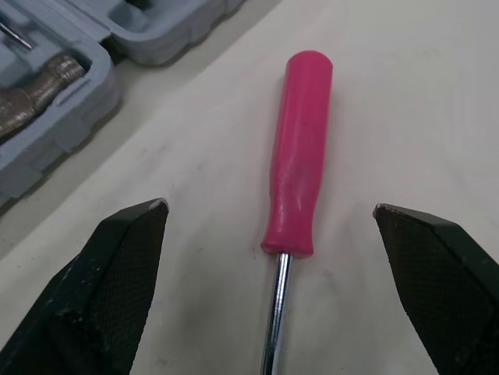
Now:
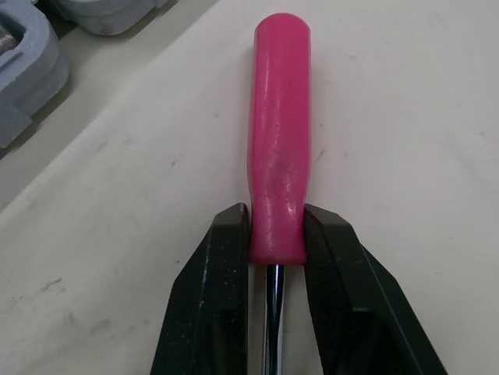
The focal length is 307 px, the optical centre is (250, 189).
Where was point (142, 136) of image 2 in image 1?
[175, 145]
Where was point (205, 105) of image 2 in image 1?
[228, 121]
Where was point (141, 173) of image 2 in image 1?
[173, 175]
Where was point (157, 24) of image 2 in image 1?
[191, 55]
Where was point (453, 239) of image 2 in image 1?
hidden
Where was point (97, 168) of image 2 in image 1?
[138, 170]
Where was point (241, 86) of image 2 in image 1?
[259, 105]
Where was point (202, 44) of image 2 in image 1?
[228, 71]
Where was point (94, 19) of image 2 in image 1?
[143, 52]
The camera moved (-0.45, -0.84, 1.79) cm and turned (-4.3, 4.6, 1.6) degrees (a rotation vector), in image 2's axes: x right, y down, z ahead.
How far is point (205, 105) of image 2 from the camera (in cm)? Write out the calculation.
In image 1: (228, 121)
Lens distortion: small
Corrected for the turn = (228, 121) rotated by (4.3, -4.6, -1.6) degrees = (200, 97)
Parallax in y = 97 − 105 = -8 px, too small to triangulate
Depth by eye ≈ 11.4 cm
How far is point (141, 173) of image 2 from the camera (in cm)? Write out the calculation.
In image 1: (173, 175)
Lens distortion: small
Corrected for the turn = (173, 175) rotated by (4.3, -4.6, -1.6) degrees = (145, 154)
Parallax in y = 154 − 173 = -19 px
Pixels from centre = 154 − 189 = -35 px
Depth = (focal length × move down − pixels from centre × move ahead) ÷ parallax = (307 × (-0.84) − (-35) × 1.79) ÷ (-19) = (-257.88 − (-62.65)) ÷ (-19) = -195.23 ÷ (-19) = 10.3 cm
